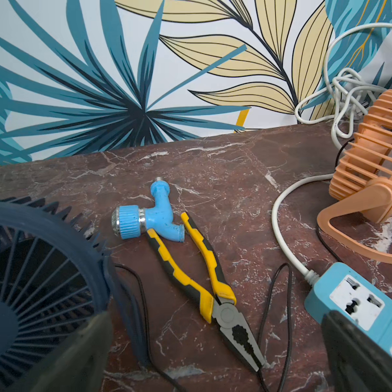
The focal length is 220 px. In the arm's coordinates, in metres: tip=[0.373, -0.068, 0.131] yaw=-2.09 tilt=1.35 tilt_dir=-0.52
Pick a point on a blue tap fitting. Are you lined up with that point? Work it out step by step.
Blue tap fitting: pixel (154, 217)
Going straight down, the gripper lands at: (215, 391)
Gap right in the picture ≈ -0.075 m
Gap up in the picture ≈ 0.149 m
Picture right, in the arm's axes = (cos(yaw), sin(yaw)) = (cos(-2.09), sin(-2.09)) = (-0.496, -0.868)
Picture up, in the arm's axes = (-sin(yaw), cos(yaw)) = (0.868, -0.496)
Move = gap right * picture right + gap up * picture up = -0.075 * (-0.496, -0.868) + 0.149 * (0.868, -0.496) = (0.167, -0.009) m
Goal = tip + move = (0.373, -0.068) + (0.167, -0.009) = (0.540, -0.077) m
Distance to move = sqrt(0.167^2 + (-0.009)^2) = 0.167 m
Lined up (within 0.02 m)? 0.167 >= 0.02, so no
